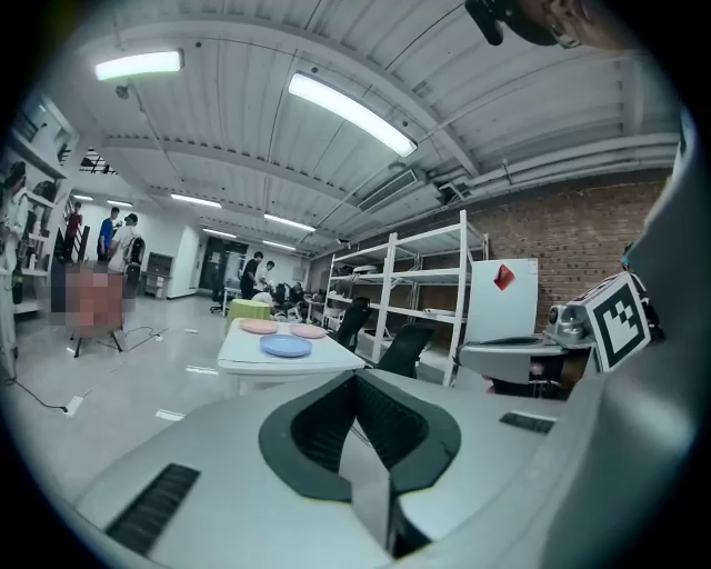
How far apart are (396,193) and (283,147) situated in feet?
5.792

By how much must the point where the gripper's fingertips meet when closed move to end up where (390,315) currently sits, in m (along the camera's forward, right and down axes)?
(2.840, 0.630, 0.507)

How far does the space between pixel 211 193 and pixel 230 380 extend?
15.757 ft

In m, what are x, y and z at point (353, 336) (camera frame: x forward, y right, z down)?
(2.182, -0.015, 0.698)

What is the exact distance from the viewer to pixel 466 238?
1.324 meters

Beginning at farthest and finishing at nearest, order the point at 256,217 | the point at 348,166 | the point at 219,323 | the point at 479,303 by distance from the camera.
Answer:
the point at 256,217
the point at 219,323
the point at 348,166
the point at 479,303

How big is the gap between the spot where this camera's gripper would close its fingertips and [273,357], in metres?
0.672

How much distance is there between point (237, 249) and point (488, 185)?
6969 mm

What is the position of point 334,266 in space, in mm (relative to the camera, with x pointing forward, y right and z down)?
(4123, -495, -441)

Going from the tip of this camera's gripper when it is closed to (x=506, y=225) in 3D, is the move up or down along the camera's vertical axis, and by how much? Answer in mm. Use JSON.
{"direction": "up", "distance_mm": 747}

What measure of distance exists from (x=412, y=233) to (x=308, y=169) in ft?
6.766

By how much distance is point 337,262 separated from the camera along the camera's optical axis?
4.113 meters

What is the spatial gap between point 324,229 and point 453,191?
370.4cm

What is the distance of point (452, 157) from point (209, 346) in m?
4.296

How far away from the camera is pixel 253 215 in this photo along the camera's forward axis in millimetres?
3933

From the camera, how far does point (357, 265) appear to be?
408.3cm

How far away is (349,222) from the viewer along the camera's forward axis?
4234 millimetres

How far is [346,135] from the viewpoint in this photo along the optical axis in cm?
164.6

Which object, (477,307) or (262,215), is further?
(262,215)

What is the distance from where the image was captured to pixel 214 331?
264.0 cm

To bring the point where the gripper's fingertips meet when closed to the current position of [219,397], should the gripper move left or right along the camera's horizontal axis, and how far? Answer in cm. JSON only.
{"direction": "left", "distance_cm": 125.1}

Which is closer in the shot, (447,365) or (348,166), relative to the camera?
(447,365)

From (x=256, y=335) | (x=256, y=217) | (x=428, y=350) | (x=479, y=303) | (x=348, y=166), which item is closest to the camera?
(x=256, y=335)

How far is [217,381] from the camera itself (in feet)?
4.327

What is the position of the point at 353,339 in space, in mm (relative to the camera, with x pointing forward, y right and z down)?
(2182, -15, 745)

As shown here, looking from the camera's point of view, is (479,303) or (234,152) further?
(234,152)

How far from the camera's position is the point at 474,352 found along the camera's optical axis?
14.4cm
